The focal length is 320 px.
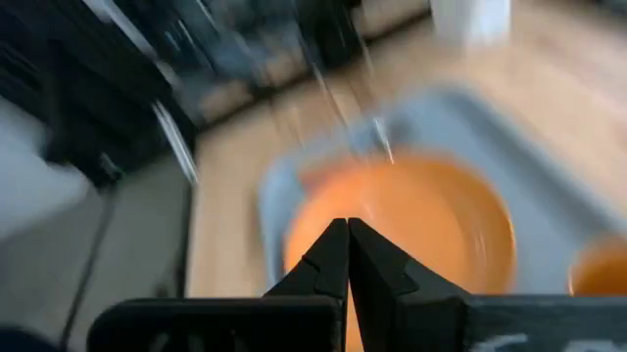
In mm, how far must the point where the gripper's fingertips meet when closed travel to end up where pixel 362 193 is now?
331

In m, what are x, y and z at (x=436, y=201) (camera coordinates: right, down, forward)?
(0.141, 0.032, 0.383)

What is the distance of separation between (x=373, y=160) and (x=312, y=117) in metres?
0.18

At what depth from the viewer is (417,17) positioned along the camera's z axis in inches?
25.42

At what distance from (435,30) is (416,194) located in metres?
0.35

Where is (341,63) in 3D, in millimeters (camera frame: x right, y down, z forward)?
(44, -232, 651)

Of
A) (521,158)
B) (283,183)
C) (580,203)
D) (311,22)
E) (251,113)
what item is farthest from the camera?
(251,113)

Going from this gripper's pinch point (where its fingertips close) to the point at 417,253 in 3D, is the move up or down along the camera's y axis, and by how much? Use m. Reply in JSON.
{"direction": "down", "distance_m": 0.070}

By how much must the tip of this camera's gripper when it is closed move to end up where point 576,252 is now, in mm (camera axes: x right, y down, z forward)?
(234, 55, 188)

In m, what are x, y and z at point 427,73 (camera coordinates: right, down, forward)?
(0.184, -0.175, 0.540)

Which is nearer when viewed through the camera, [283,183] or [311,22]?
[283,183]

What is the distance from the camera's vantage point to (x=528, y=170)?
36.5cm

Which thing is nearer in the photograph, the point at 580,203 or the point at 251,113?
the point at 580,203

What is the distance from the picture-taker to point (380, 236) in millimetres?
88

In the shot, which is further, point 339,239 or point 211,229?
point 211,229

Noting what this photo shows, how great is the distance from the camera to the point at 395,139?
1.568 ft

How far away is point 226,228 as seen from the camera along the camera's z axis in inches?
19.97

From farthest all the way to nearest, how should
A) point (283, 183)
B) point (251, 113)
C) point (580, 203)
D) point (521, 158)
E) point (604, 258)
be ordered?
1. point (251, 113)
2. point (283, 183)
3. point (521, 158)
4. point (580, 203)
5. point (604, 258)

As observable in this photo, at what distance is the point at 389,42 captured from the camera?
645 mm

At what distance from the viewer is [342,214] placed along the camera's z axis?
428mm

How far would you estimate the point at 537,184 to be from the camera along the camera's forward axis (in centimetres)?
35.1

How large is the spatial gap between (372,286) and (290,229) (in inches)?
14.96

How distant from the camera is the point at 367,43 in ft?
2.20

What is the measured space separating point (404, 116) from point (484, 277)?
27.5cm

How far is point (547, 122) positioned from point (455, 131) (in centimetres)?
10.8

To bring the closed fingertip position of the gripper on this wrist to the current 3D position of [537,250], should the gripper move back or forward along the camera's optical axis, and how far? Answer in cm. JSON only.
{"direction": "forward", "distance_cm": 20.2}

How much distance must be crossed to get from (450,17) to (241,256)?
516 mm
